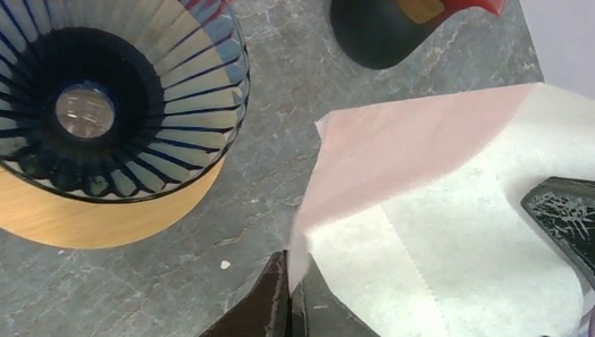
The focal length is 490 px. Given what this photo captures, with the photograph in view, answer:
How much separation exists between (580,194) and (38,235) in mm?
186

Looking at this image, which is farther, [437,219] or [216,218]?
[216,218]

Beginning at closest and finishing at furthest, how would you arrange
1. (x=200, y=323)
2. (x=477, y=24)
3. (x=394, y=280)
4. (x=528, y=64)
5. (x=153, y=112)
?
(x=394, y=280), (x=153, y=112), (x=200, y=323), (x=477, y=24), (x=528, y=64)

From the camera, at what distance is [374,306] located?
14.3cm

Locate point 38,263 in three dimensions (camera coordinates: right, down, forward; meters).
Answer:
(-0.163, 0.060, 0.303)

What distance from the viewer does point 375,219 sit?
0.147 m

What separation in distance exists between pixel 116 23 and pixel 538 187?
0.169 meters

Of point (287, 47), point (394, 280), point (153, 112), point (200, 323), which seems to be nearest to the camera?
point (394, 280)

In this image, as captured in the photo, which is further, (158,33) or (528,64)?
(528,64)

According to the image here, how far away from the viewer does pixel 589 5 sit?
585 mm

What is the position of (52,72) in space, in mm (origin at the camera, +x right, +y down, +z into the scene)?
(-100, -39, 203)

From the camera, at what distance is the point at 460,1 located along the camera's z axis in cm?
37.1

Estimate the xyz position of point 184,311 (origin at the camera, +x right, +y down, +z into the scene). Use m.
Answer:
(-0.080, 0.102, 0.342)

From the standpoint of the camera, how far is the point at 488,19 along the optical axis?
1.879 feet

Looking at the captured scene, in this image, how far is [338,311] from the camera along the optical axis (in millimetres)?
95

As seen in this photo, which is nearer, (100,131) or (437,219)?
(437,219)

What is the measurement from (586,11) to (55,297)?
2.070ft

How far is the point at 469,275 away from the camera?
15.3cm

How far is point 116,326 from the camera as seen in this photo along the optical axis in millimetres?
318

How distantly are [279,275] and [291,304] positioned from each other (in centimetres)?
1.8

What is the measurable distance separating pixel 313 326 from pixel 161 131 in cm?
13.5

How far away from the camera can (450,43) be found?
0.533 m

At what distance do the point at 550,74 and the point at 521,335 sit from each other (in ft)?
1.878
